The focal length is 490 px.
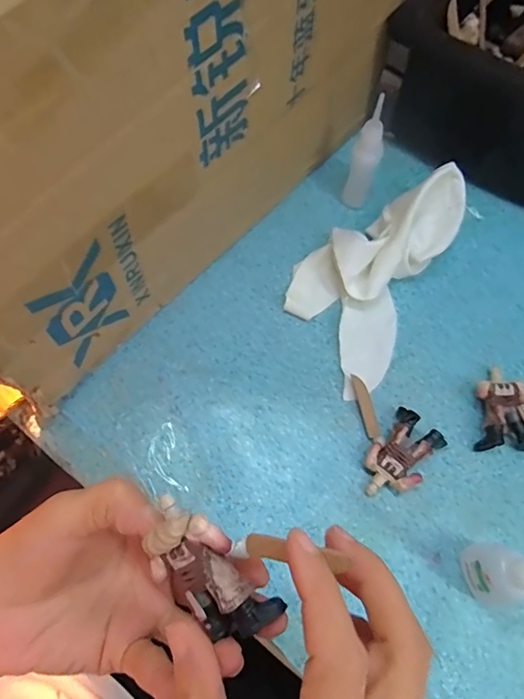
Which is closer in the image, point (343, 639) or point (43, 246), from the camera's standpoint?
point (343, 639)

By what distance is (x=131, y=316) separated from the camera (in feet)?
1.117

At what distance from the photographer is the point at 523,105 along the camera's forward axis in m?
0.359

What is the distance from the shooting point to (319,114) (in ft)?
1.225

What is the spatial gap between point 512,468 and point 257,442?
6.78 inches

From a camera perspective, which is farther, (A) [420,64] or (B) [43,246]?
(A) [420,64]

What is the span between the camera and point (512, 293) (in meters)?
0.377

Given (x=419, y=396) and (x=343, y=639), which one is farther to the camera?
(x=419, y=396)

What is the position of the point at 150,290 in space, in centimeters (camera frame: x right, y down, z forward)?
(-7.7, -3.9, 34.0)

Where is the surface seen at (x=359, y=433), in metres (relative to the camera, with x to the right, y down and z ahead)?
(0.066, 0.059, 0.330)

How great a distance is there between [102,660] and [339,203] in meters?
0.363

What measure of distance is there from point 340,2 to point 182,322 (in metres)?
0.215

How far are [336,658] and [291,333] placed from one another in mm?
255

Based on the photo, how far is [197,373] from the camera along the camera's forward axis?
34.7cm

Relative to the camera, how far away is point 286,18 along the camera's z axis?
0.273 meters

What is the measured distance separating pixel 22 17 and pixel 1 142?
0.040 metres

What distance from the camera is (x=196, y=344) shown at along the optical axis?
35.7cm

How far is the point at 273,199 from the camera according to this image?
1.326ft

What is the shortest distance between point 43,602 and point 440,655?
23.0cm

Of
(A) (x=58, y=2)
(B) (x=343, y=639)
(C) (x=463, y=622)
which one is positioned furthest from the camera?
(C) (x=463, y=622)

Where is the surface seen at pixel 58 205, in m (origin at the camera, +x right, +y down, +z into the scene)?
(-0.090, -0.062, 0.224)

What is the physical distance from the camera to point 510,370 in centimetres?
35.1

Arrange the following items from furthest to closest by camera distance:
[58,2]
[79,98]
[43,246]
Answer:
1. [43,246]
2. [79,98]
3. [58,2]
